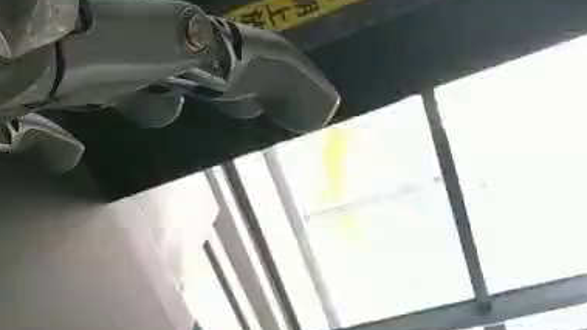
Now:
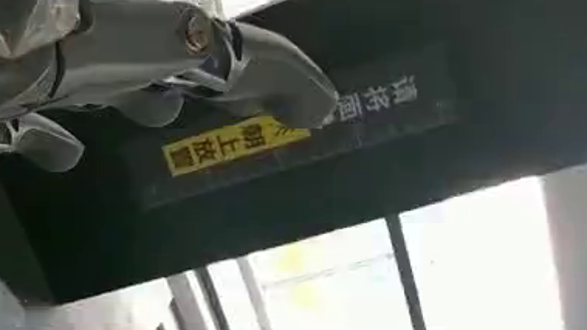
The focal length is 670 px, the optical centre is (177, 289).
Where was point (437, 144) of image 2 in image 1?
out of view
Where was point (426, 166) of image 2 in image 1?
[495, 22]
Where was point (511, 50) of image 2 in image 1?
out of view
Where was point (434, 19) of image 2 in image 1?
out of view
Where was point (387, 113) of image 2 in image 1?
out of view
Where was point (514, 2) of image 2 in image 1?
out of view
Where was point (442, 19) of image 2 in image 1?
out of view
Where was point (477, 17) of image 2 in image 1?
out of view
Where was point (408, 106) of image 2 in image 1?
out of view
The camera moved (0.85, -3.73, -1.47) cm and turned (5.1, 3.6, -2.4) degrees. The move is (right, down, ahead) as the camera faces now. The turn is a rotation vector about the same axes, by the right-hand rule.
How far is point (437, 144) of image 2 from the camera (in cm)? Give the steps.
Same point in image 1: out of view, so can't triangulate
Depth ≈ 44.2 cm
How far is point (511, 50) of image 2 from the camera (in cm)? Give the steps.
Same point in image 1: out of view, so can't triangulate
Depth ≈ 41.1 cm
